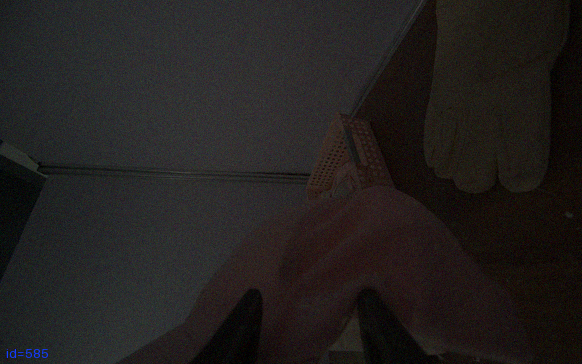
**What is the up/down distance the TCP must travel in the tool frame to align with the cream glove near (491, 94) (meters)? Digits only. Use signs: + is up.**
+0.070

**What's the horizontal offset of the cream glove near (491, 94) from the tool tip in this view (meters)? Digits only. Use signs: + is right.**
+0.202

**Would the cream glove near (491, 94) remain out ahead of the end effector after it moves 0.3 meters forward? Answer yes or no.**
No

